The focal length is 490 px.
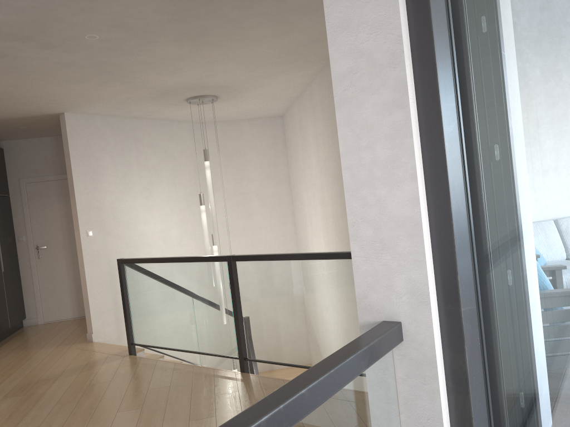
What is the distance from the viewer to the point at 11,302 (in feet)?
22.0

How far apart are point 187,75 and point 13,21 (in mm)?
1837

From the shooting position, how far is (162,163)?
269 inches

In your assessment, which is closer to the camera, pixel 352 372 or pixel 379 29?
pixel 352 372

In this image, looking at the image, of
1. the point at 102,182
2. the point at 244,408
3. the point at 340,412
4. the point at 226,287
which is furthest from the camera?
the point at 102,182

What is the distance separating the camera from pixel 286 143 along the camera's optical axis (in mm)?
7685

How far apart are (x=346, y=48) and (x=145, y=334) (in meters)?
4.33

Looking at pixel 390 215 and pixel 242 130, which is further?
pixel 242 130

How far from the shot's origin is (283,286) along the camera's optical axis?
3.87 meters

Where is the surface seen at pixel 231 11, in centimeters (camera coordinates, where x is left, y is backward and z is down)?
(35, -327, -134)

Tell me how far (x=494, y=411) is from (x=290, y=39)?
3.35 metres

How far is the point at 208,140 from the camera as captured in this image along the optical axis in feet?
24.8

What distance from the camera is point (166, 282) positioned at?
4684 millimetres

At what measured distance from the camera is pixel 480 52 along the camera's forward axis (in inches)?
48.1

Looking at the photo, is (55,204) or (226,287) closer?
(226,287)

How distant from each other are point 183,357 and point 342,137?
4920 mm

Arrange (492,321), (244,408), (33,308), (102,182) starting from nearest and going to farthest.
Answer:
(492,321) < (244,408) < (102,182) < (33,308)

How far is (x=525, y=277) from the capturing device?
47.7 inches

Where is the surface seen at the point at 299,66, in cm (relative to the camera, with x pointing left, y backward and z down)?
(-15, -486, -145)

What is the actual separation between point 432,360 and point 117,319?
553cm

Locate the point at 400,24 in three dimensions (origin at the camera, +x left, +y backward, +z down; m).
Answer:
(-0.27, -1.16, -0.45)

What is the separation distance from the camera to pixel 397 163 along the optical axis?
1.20m

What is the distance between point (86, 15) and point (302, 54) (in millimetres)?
1971
